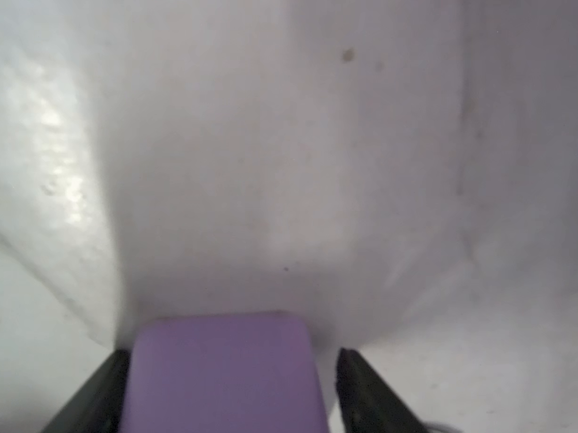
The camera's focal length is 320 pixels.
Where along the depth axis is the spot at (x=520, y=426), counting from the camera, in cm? The depth of the spot at (x=520, y=426) is 17.6 centimeters.
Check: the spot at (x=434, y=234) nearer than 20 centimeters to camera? yes
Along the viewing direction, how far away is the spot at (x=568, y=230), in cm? In camera coordinates, the spot at (x=568, y=230) has a depth of 8.6 centimeters.
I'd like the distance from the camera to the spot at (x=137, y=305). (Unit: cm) Relative to the camera, the spot at (x=137, y=305) sits at a depth of 7.7 centimeters.
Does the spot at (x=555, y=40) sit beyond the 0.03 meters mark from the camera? yes
